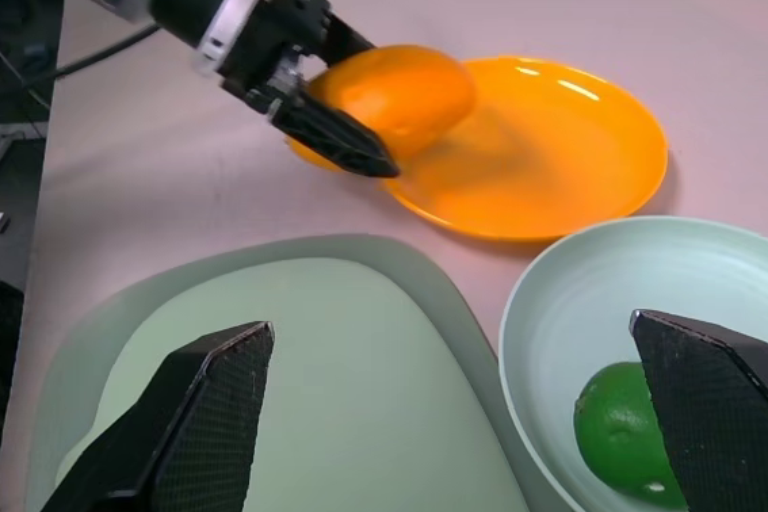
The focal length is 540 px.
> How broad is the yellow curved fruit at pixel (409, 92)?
6.4 cm
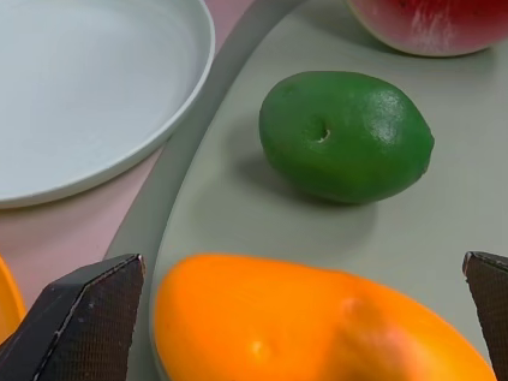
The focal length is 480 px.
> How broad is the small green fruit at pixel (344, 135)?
6.2 cm
